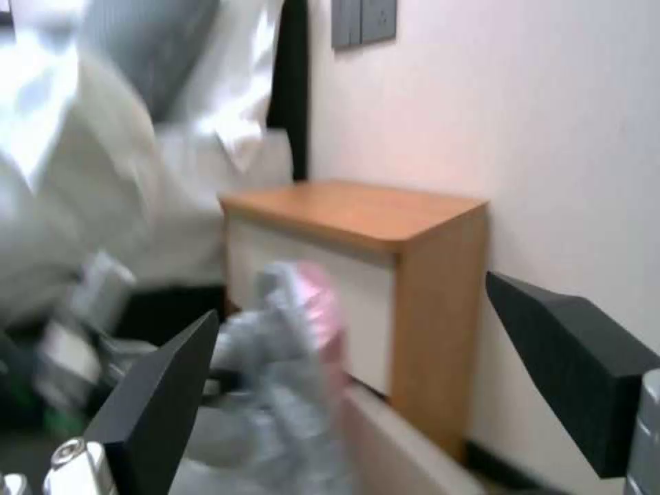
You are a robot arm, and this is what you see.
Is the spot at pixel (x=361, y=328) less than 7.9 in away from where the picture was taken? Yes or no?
no

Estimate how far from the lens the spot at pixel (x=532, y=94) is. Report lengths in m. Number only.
0.55

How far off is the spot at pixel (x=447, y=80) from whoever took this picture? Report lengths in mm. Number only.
643

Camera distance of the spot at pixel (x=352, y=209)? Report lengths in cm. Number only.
54

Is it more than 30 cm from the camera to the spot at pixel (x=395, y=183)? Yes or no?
yes

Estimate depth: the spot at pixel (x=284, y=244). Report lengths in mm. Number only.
527

